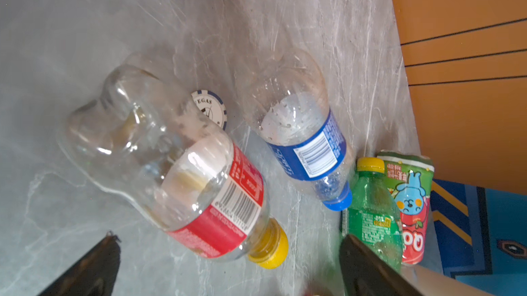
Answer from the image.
gripper needs to back off from the blue-labelled bottle seen at column 280, row 84 — up or down in the frame?
down
Camera directions only: what left/right, up/down and forward/back move takes the yellow cap seen at column 269, row 253 to the blue-labelled bottle seen at column 280, row 84? (Unit: centimetres) Count left and up and forward as positive.
[-0.5, 10.8, -1.1]
